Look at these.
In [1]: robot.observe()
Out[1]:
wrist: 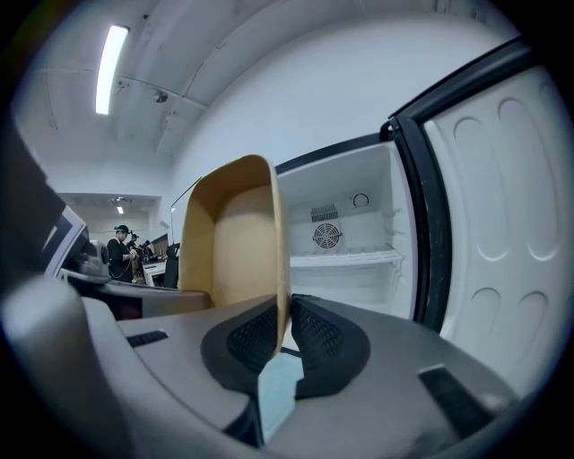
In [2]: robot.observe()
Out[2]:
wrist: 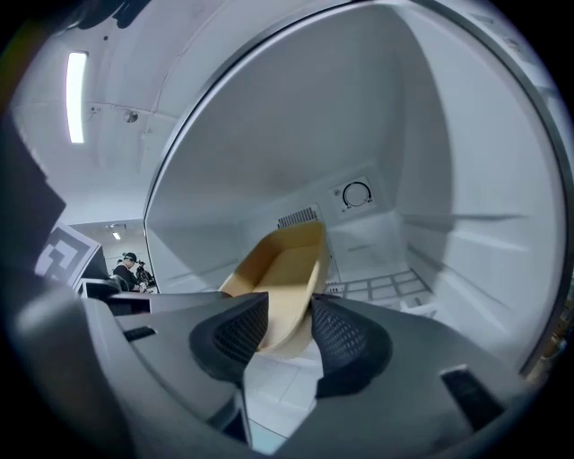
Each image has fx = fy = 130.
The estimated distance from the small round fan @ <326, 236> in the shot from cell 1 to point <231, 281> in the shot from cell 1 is 13.6 inches.
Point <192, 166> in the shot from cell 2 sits 3.9 inches from the camera.
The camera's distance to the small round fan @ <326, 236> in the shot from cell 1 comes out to 16.8 inches.
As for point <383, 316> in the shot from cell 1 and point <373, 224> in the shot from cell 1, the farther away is point <373, 224> in the shot from cell 1.
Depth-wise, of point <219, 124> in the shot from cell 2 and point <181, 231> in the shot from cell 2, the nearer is point <219, 124> in the shot from cell 2.
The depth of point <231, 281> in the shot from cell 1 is 5.4 inches.
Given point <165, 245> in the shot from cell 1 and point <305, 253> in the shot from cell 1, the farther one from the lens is point <165, 245> in the shot from cell 1.
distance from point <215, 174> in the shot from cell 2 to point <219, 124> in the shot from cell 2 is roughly 2.5 inches
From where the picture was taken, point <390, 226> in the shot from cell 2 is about 7.1 inches away.
